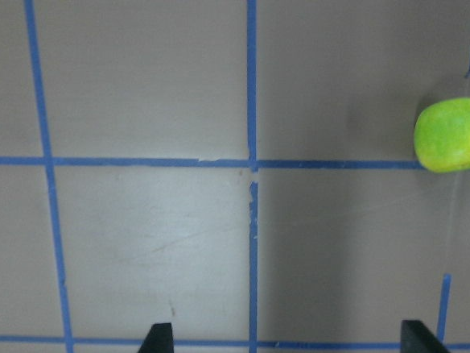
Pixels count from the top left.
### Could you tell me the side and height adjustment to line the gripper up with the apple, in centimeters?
Right: 18.4 centimetres and up: 9.4 centimetres.

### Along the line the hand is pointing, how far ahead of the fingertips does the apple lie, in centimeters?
21.5 centimetres.

